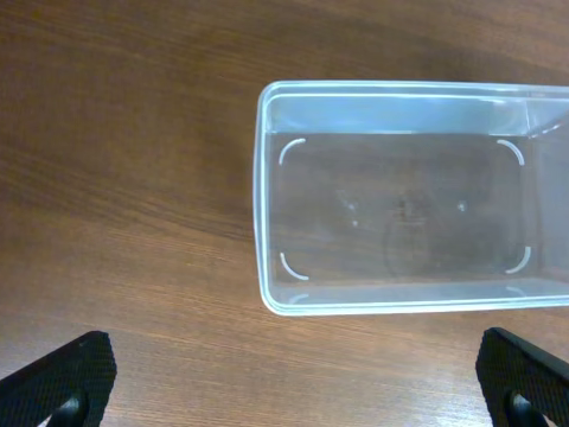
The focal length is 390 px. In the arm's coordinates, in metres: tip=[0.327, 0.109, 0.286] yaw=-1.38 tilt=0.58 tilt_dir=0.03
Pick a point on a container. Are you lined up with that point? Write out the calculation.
Container: at (433, 183)
Spot straight below the gripper: (267, 281)
Offset right in the picture ≈ 0.178 m
Offset up in the picture ≈ 0.106 m
Picture right, in the arm's axes = (cos(yaw), sin(yaw)) = (cos(-1.38), sin(-1.38)) = (0.190, -0.982)
Picture up, in the arm's axes = (-sin(yaw), cos(yaw)) = (0.982, 0.190)
Move = offset right × picture right + offset up × picture up = 0.178 × (0.190, -0.982) + 0.106 × (0.982, 0.190) = (0.138, -0.155) m
Target = tip + move = (0.327, 0.109) + (0.138, -0.155) = (0.465, -0.046) m
Distance to move = √(0.138² + (-0.155)²) = 0.208 m
Lined up (within 0.02 m)? 0.208 ≥ 0.02, so no
